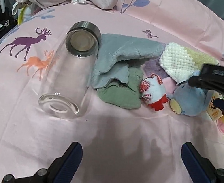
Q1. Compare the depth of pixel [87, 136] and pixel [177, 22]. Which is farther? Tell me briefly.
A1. I think pixel [177, 22].

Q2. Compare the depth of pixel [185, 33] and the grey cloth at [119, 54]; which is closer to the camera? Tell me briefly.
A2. The grey cloth at [119, 54] is nearer the lens.

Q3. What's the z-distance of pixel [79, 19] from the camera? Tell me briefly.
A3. Depth: 0.340m.

